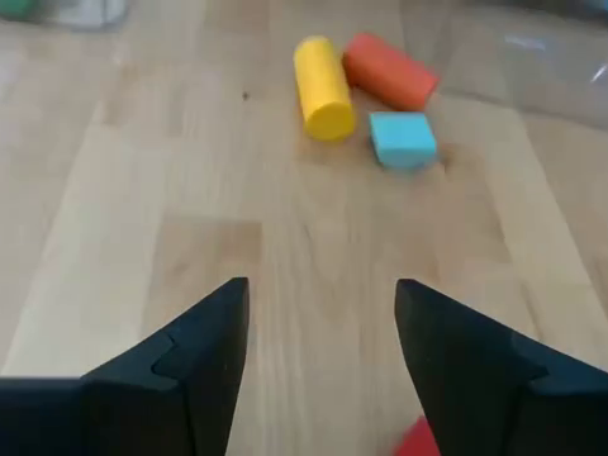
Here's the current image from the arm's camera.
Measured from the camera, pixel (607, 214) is 10.6 inches away.
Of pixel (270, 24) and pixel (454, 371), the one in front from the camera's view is pixel (454, 371).
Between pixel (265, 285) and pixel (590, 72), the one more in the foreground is pixel (265, 285).
